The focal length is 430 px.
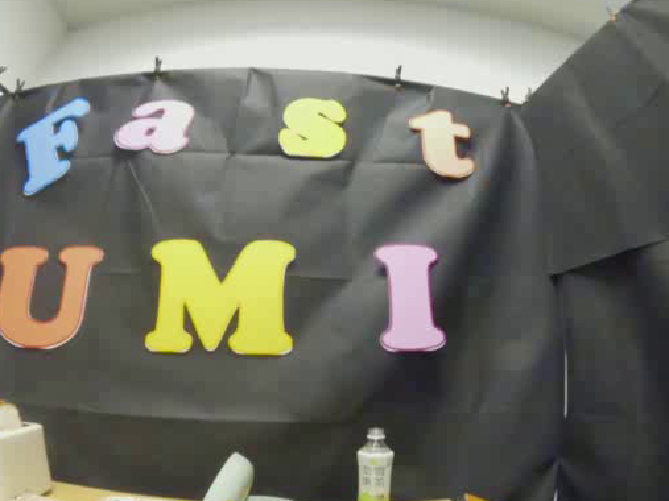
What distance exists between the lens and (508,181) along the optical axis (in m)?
1.173

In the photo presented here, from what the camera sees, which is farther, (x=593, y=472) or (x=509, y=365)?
(x=509, y=365)

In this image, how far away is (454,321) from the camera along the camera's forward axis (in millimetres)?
995

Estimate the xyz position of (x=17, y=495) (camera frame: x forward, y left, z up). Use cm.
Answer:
(45.1, 56.7, -42.9)

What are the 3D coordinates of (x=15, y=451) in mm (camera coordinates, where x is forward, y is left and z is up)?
(494, 568, -349)

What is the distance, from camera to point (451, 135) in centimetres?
121.7

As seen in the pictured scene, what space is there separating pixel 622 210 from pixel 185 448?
1158 mm

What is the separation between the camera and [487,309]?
101.4 centimetres

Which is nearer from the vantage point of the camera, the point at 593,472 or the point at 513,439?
the point at 593,472

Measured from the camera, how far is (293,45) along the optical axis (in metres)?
1.377

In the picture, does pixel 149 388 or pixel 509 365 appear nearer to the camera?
pixel 149 388

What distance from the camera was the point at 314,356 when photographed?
0.919 meters

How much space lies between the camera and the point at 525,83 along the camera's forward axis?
138.6cm

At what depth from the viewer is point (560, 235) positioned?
3.409 feet

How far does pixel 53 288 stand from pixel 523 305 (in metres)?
1.193

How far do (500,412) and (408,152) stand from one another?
83.6cm

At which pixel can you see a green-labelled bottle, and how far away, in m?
(375, 483), 0.567 m

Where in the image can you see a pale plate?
(228, 479)

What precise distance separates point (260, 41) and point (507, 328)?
138.5 cm
